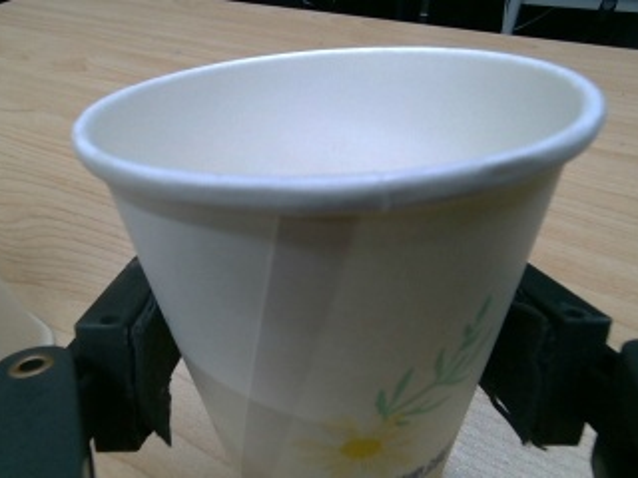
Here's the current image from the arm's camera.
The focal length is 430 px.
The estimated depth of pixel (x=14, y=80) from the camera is 12 inches.
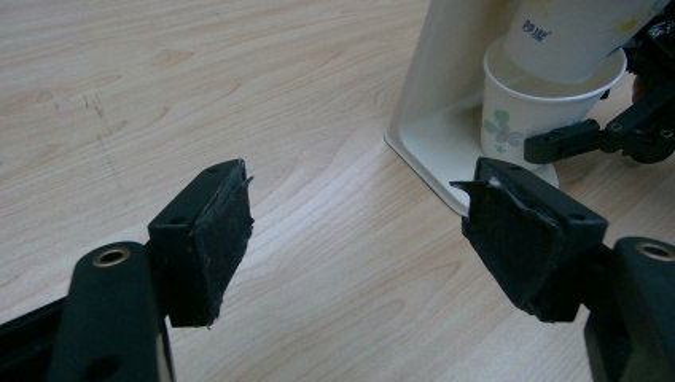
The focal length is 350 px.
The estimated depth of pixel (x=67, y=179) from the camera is 9 inches.
